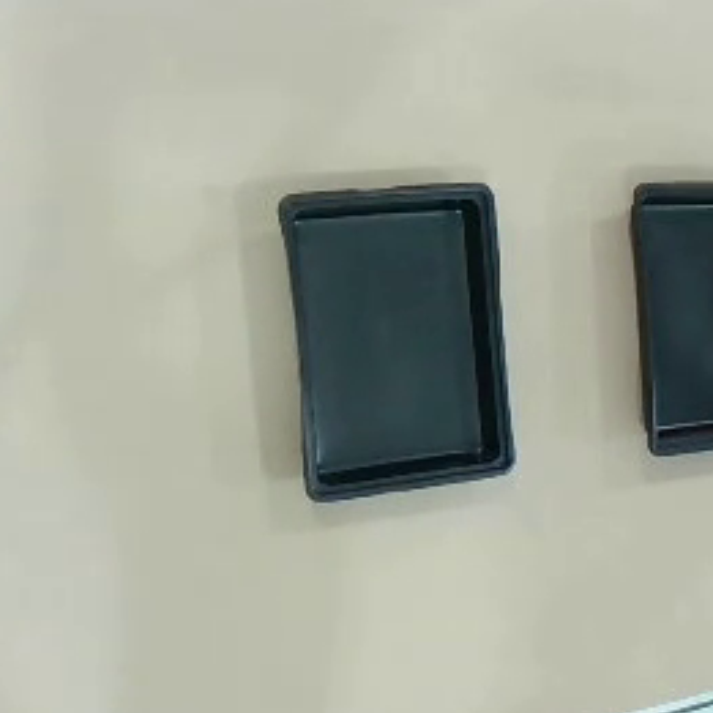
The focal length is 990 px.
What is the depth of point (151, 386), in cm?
60.1
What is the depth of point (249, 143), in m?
0.59
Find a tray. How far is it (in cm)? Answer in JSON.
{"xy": [392, 266], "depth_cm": 63.0}
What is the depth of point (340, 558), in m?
0.65
